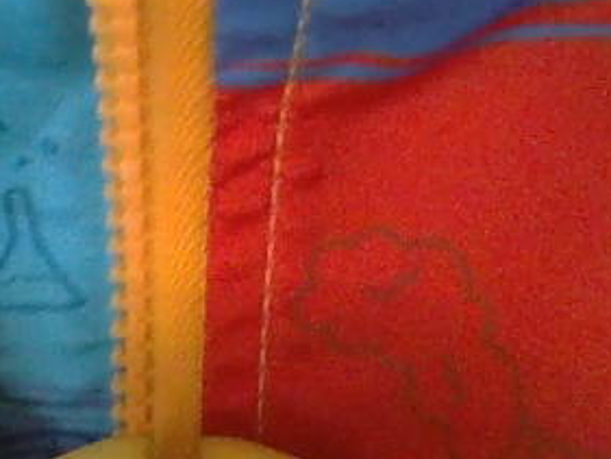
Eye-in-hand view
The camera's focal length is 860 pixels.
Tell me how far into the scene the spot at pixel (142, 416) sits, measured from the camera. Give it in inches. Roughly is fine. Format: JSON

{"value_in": 4}

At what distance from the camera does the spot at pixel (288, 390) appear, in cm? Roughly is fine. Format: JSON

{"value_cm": 9}

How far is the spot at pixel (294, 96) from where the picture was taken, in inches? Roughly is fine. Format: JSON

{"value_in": 3}

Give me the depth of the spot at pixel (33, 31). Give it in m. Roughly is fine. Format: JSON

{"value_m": 0.07}

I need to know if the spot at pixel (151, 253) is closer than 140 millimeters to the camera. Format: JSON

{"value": true}

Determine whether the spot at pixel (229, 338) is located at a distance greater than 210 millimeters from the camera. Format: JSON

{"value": false}

